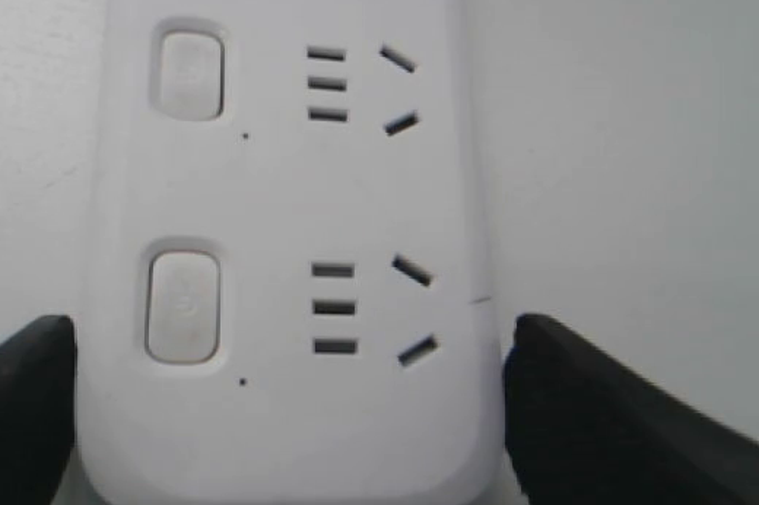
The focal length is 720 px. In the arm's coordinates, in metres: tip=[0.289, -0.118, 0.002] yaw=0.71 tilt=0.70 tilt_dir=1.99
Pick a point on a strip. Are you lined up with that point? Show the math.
Strip: pixel (292, 180)
Going straight down, the gripper lands at: (299, 396)
Gap right in the picture ≈ -0.003 m
Gap up in the picture ≈ 0.036 m
Picture right, in the arm's axes = (cos(yaw), sin(yaw)) = (cos(0.71), sin(0.71)) = (0.758, 0.652)
Picture up, in the arm's axes = (-sin(yaw), cos(yaw)) = (-0.652, 0.758)
Move = gap right × picture right + gap up × picture up = -0.003 × (0.758, 0.652) + 0.036 × (-0.652, 0.758) = (-0.026, 0.025) m
Goal = tip + move = (0.289, -0.118) + (-0.026, 0.025) = (0.263, -0.093) m
Length of the move = √((-0.026)² + 0.025²) = 0.036 m
Lined up (within 0.02 m)? 0.036 ≥ 0.02, so no
